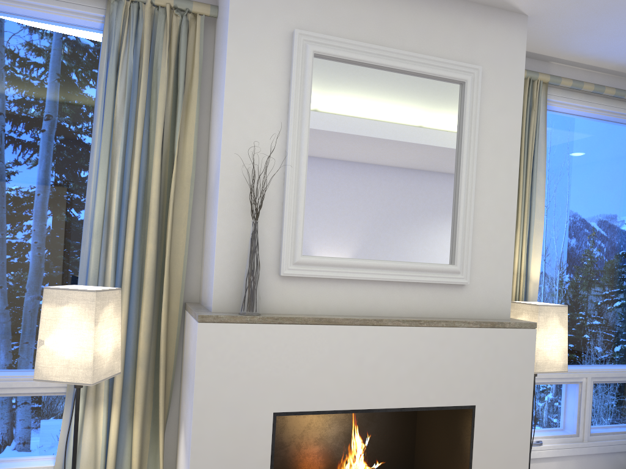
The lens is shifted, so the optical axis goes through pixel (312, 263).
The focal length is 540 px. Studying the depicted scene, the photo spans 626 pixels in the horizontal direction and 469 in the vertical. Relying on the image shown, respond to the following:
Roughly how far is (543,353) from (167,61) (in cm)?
210

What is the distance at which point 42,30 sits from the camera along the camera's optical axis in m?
2.22

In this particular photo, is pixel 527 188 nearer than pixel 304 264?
No

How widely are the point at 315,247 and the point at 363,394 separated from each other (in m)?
0.60

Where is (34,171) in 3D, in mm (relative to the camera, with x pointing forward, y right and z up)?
(2222, -1143, 377)

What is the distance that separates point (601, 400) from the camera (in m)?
3.14

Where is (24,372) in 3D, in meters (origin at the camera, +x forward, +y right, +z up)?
(2.21, -1.18, -0.45)

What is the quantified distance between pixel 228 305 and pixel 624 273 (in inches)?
98.8

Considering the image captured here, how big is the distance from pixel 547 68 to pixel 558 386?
1.76 m

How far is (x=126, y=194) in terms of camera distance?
2228 mm

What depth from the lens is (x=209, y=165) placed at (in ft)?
7.52

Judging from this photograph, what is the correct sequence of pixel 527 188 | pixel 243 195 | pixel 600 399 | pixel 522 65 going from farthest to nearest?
pixel 600 399 > pixel 527 188 > pixel 522 65 > pixel 243 195

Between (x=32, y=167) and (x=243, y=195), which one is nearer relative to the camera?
(x=243, y=195)

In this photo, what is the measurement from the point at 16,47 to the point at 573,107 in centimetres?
278

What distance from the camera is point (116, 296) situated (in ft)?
6.42

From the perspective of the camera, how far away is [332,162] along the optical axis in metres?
2.13

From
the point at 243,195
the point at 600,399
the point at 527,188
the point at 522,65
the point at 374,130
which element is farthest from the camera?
the point at 600,399

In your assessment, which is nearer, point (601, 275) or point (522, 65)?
point (522, 65)

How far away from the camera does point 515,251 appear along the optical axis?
9.23ft

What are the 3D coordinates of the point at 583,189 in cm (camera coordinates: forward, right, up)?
(314, 157, 43)

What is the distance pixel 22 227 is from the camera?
2.21 m

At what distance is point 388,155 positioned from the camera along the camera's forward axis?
221 centimetres

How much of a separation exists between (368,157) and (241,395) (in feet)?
3.44
